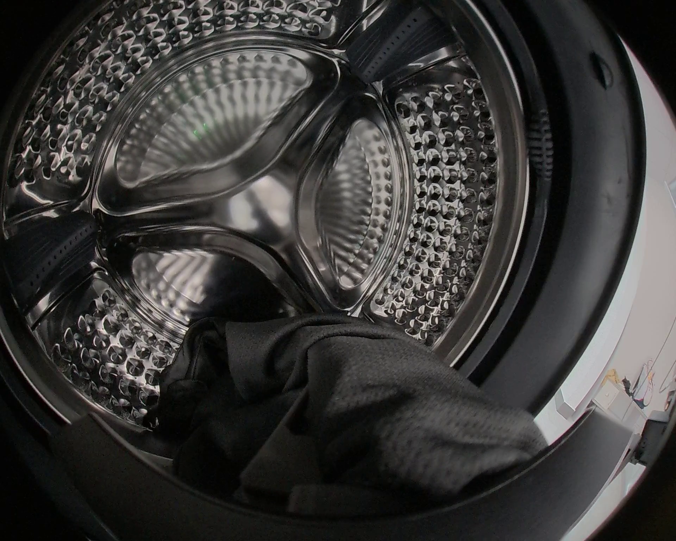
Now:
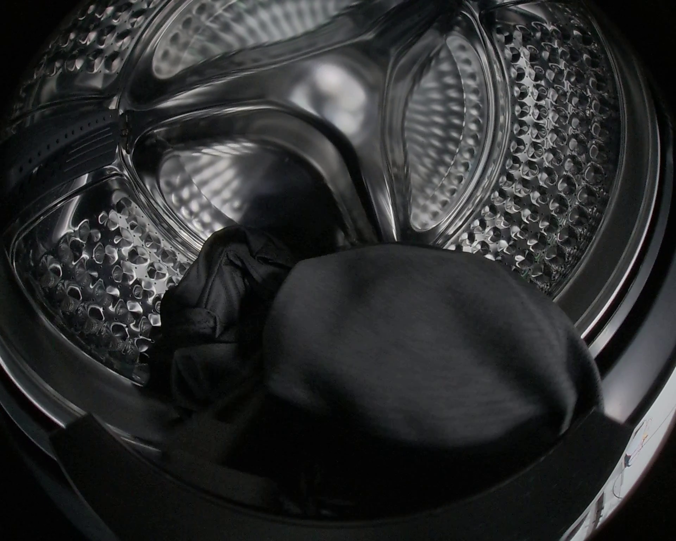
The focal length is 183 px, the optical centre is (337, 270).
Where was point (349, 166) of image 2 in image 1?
[280, 263]
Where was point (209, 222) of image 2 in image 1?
[177, 309]
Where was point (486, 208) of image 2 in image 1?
[400, 263]
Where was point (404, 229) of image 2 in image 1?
[335, 294]
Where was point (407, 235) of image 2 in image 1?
[339, 297]
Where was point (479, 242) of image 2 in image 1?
[397, 292]
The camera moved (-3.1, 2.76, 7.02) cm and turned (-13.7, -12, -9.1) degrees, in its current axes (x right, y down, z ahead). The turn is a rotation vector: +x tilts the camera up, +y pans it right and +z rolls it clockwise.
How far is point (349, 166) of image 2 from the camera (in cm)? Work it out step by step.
Same point in image 1: (280, 263)
Lens distortion: too large to triangulate
Depth ≈ 17.0 cm
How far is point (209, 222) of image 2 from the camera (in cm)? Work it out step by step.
Same point in image 1: (177, 309)
Lens distortion: too large to triangulate
Depth ≈ 20.6 cm
